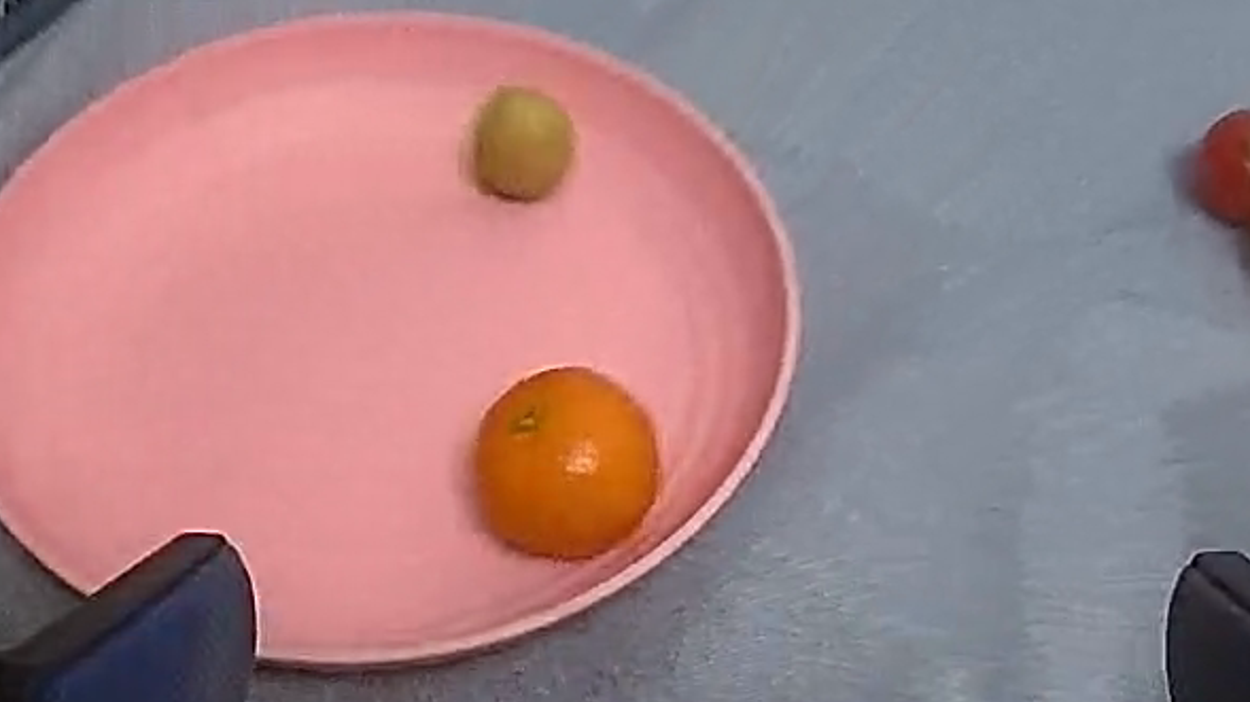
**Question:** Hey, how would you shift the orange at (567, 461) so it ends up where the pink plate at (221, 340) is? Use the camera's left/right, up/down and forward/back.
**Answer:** 0.088 m to the left; 0.019 m up; 0.046 m forward.

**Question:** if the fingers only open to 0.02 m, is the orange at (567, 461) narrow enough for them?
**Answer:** No.

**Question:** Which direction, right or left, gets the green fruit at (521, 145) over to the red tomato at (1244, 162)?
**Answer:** Right.

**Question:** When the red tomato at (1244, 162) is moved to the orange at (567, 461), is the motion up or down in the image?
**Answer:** Down.

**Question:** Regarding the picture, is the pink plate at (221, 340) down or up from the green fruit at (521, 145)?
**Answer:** Down.

